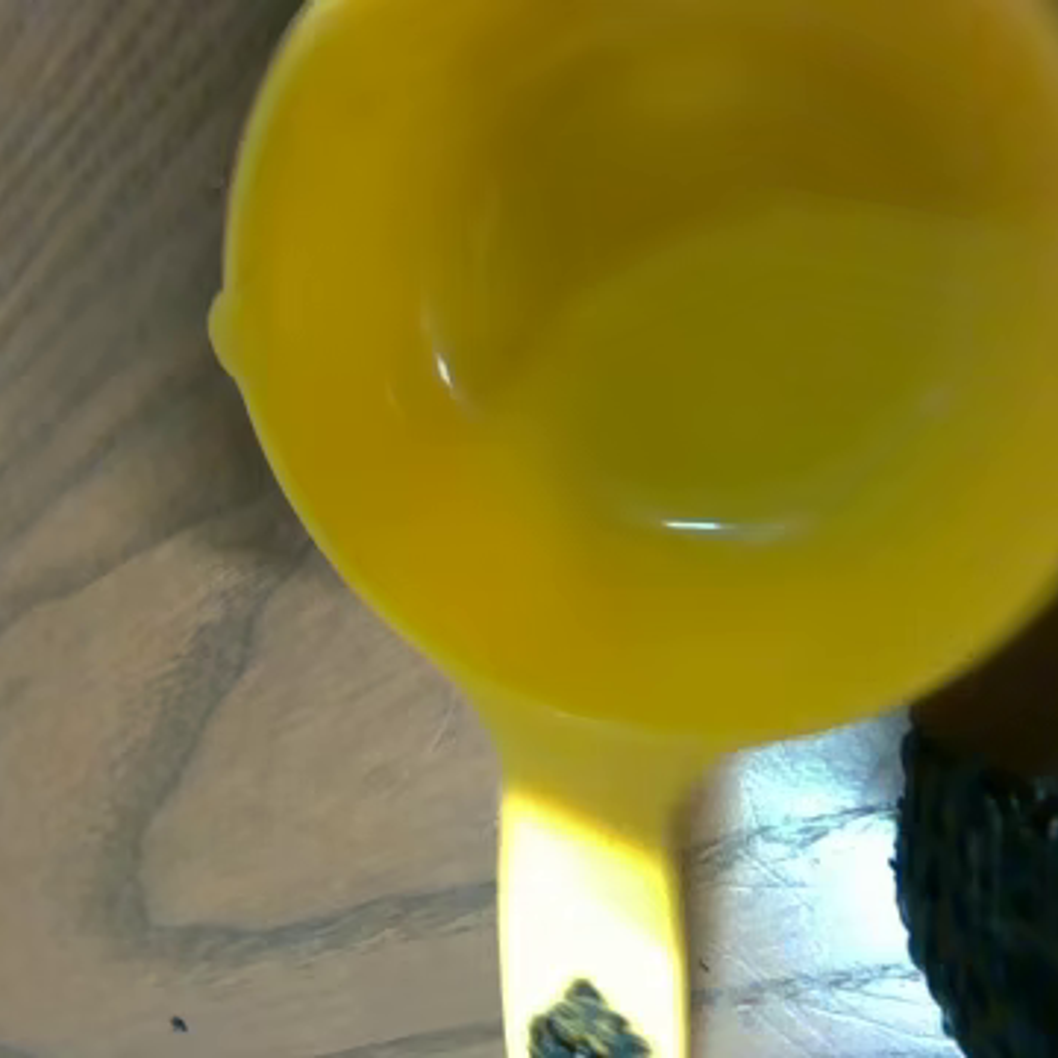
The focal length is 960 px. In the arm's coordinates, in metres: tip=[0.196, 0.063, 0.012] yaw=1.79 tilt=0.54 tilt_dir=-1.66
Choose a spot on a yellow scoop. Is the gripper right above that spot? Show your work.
Yellow scoop: at (692, 318)
Going straight down, the gripper lands at: (517, 748)
Offset right in the picture: about 0.018 m
Offset up in the picture: about 0.053 m
Picture right, in the arm's axes = (cos(yaw), sin(yaw)) = (cos(1.79), sin(1.79)) = (-0.217, 0.976)
Picture up, in the arm's axes = (-sin(yaw), cos(yaw)) = (-0.976, -0.217)
Move = offset right * picture right + offset up * picture up = 0.018 * (-0.217, 0.976) + 0.053 * (-0.976, -0.217) = (-0.056, 0.006) m
Target = tip + move = (0.196, 0.063) + (-0.056, 0.006) = (0.140, 0.069) m
Length of the move = sqrt((-0.056)^2 + 0.006^2) = 0.056 m
Lined up (within 0.02 m)? 0.056 >= 0.02, so no
